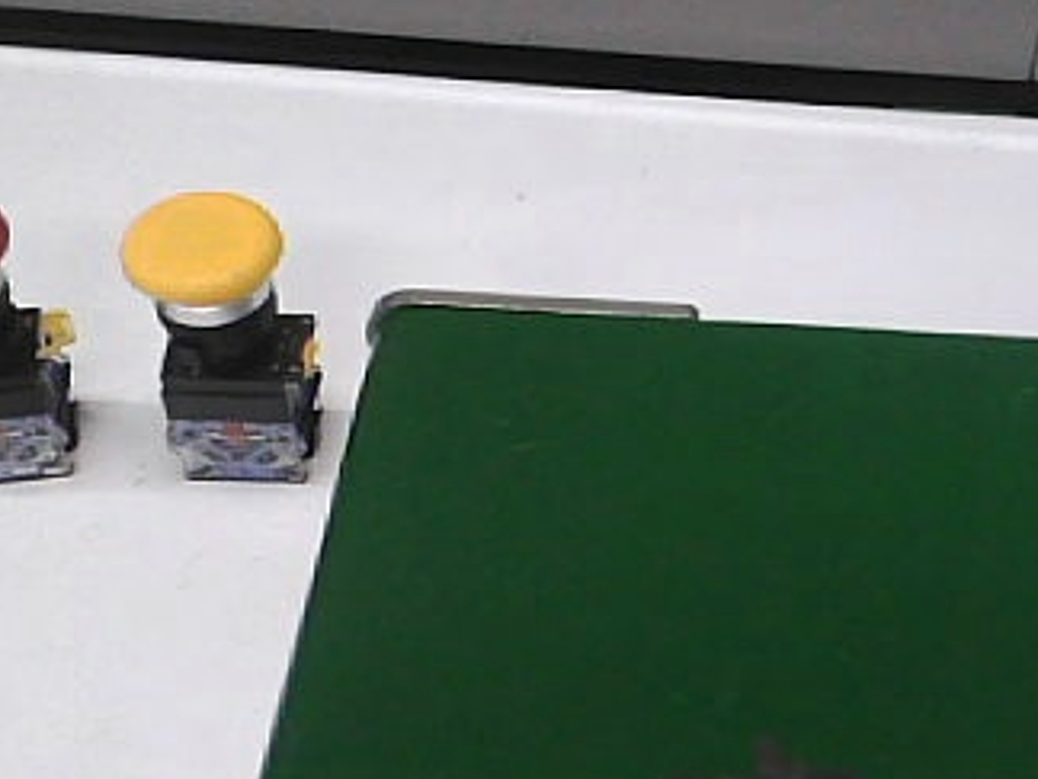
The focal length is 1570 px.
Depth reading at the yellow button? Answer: 38.3cm
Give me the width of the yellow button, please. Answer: 3.7cm
